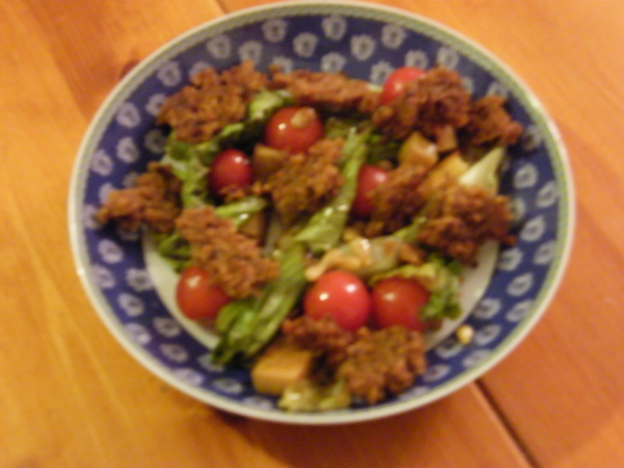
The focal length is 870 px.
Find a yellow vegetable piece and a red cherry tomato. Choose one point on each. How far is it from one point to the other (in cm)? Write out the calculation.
Yellow vegetable piece: at (281, 368), depth ≈ 36.0 cm
Red cherry tomato: at (340, 300), depth ≈ 36.9 cm
Gap in the image plane ≈ 3.7 cm
Depth gap = 36.9 − 36.0 = 0.9 cm
Distance = √(gap in the image plane² + depth gap²) = √(3.7² + 0.9²) = 3.8 cm
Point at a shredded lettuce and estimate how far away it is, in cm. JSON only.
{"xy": [341, 204], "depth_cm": 40.1}
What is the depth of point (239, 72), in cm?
42.8
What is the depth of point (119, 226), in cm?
39.9
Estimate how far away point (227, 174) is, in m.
0.417
